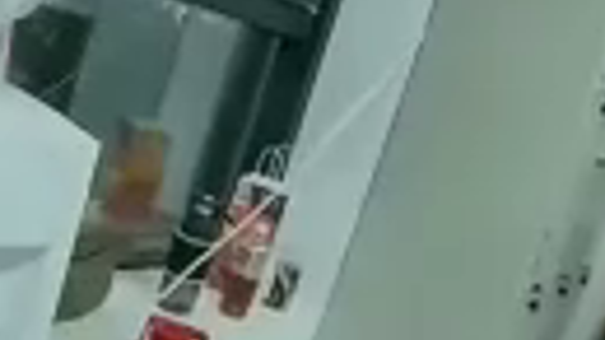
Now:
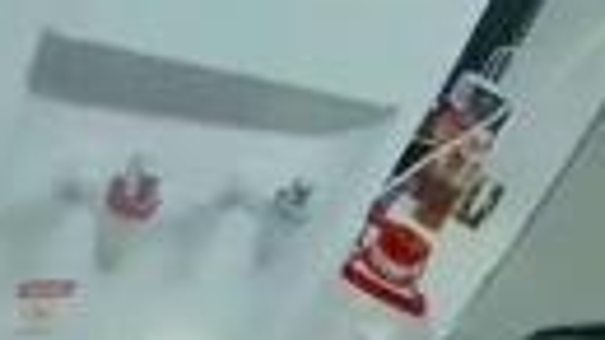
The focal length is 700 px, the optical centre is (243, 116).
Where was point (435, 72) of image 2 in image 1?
[64, 214]
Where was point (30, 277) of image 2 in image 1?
out of view
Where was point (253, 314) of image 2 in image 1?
out of view
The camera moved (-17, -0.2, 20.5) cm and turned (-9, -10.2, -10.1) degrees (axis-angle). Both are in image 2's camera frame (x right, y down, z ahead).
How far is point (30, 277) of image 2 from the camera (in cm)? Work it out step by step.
In image 1: out of view, so can't triangulate
Depth: about 37.4 cm
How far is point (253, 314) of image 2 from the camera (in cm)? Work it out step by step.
In image 1: out of view, so can't triangulate
Depth: about 48.8 cm
